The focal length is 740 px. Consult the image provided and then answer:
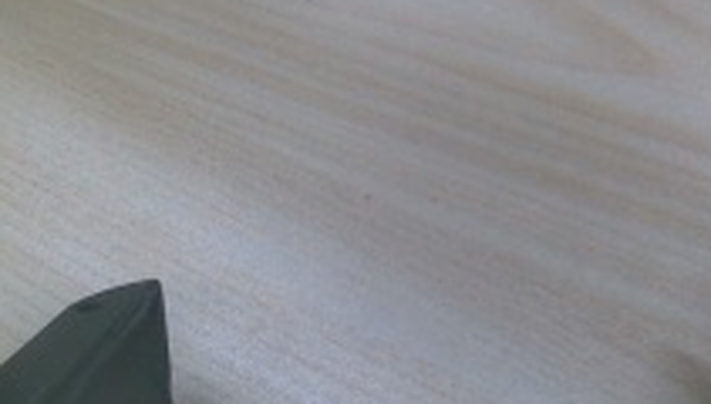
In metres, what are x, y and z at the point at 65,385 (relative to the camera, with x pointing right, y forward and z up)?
(-0.026, 0.066, -0.017)

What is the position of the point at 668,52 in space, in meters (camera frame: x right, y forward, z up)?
(0.059, 0.140, 0.028)

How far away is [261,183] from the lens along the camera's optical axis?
126 millimetres

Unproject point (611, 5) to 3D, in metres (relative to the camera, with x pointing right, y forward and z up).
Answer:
(0.051, 0.147, 0.039)

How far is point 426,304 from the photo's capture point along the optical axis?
11.1cm

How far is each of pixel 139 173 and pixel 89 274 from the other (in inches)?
0.80

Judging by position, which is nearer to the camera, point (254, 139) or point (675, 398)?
point (675, 398)

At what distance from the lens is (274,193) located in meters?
0.124

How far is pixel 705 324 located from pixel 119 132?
0.337 ft

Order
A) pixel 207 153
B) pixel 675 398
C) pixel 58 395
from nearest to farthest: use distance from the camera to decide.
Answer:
pixel 58 395
pixel 675 398
pixel 207 153

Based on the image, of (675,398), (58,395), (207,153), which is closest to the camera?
(58,395)

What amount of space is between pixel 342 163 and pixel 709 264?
6.2 centimetres

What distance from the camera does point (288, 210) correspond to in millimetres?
122

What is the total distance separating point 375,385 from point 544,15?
83 mm

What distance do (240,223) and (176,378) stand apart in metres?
0.028

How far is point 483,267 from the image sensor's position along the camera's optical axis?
0.376ft

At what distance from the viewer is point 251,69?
0.462 feet

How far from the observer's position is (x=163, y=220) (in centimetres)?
12.2

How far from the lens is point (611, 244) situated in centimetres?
11.6

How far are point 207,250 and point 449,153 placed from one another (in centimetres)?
4.4

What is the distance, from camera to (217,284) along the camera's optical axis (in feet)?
0.377

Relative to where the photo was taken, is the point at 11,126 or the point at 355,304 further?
the point at 11,126

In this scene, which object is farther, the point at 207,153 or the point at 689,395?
the point at 207,153
